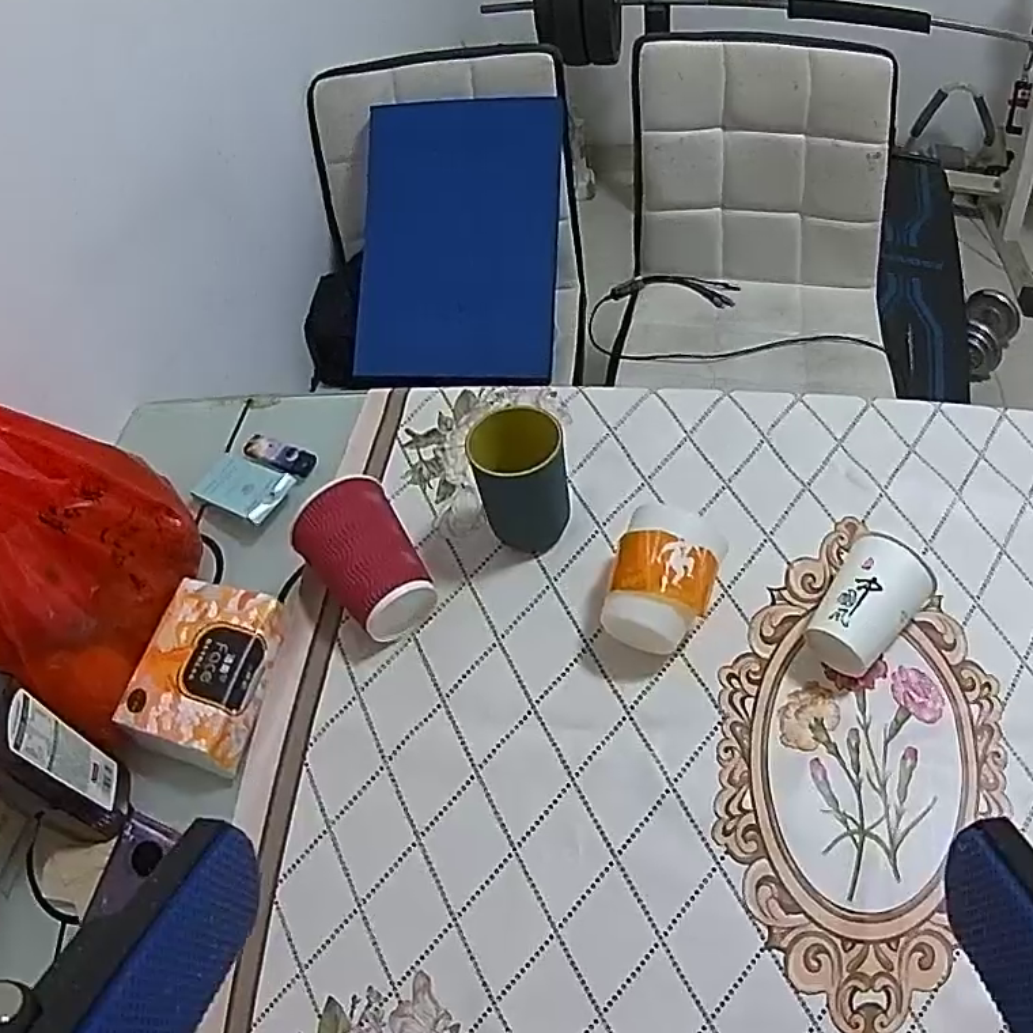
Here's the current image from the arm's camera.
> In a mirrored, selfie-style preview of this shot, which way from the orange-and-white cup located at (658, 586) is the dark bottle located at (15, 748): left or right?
right
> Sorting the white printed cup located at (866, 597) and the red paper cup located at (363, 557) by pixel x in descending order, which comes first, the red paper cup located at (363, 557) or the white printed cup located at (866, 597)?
the white printed cup
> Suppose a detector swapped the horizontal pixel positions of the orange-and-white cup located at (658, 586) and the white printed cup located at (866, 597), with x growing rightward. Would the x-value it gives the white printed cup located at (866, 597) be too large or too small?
too small
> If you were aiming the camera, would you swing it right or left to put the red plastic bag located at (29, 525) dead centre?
left
